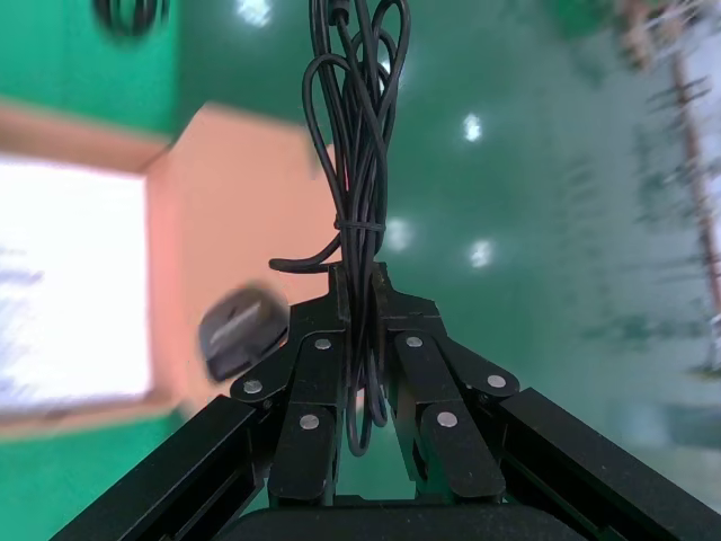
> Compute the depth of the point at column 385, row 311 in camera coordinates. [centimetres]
12.9
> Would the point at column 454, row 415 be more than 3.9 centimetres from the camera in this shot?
yep
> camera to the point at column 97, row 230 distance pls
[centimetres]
40.8
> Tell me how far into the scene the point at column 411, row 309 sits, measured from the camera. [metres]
0.131
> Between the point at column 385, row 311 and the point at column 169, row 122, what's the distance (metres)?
0.433
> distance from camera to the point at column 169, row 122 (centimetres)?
48.0
